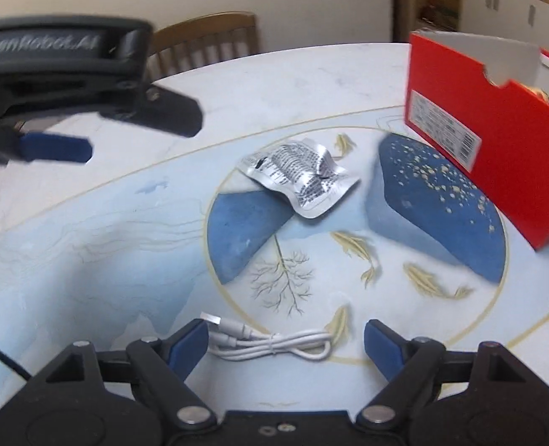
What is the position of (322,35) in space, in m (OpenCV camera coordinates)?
(0.180, -0.759, 1.091)

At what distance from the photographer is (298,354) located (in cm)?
16.3

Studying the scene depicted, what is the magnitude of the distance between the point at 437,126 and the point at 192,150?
253mm

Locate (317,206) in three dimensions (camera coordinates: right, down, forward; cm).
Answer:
(3.2, -1.3, 23.3)

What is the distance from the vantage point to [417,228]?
0.22m

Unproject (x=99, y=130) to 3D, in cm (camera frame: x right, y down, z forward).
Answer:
(-27.3, -15.0, 42.1)

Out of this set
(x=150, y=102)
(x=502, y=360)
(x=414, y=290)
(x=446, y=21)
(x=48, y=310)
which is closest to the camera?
(x=502, y=360)

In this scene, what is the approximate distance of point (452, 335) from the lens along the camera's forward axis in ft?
0.52

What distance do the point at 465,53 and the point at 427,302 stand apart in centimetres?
29.1

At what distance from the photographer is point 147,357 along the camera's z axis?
0.08 m

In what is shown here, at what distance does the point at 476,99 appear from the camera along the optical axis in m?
0.20

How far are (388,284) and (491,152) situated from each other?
0.485 ft

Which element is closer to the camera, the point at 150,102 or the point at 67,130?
the point at 150,102

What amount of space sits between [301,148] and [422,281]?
153mm

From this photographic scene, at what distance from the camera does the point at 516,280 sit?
173 millimetres

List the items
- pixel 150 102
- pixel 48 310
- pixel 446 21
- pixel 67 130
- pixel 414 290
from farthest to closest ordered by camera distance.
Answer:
1. pixel 446 21
2. pixel 67 130
3. pixel 48 310
4. pixel 414 290
5. pixel 150 102

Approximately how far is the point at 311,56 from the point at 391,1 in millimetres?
931

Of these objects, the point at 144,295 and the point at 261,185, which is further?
the point at 261,185

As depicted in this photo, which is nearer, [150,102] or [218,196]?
[150,102]

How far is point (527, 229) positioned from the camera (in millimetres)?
191

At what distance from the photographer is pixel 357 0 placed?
1.00 meters

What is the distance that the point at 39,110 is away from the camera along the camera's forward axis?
7.1 cm

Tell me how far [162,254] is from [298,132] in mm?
186
